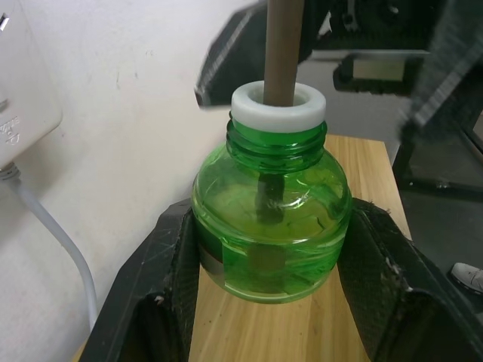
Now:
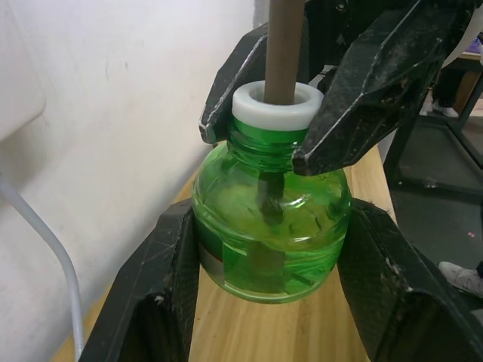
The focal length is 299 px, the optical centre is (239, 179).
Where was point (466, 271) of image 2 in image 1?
[481, 272]
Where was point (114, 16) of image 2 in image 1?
[124, 30]
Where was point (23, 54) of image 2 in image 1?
[42, 70]
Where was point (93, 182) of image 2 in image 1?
[107, 189]
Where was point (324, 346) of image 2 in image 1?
[337, 347]
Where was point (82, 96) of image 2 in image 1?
[95, 106]
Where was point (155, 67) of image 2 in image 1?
[164, 76]
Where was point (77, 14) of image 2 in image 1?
[90, 29]
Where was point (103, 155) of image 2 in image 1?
[116, 163]
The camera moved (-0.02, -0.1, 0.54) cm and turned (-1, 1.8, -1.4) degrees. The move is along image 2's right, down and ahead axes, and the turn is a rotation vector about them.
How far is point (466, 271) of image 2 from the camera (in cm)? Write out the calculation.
In image 1: (481, 272)
Lens distortion: too large to triangulate
Estimated depth: about 95.5 cm
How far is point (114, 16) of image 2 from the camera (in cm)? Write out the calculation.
In image 1: (124, 30)
Lens distortion: small
Corrected for the turn = (124, 30) rotated by (1, -1.8, 1.4) degrees = (116, 19)
Disparity in y = 19 - 16 = 3 px, too small to triangulate
Estimated depth: about 25.9 cm
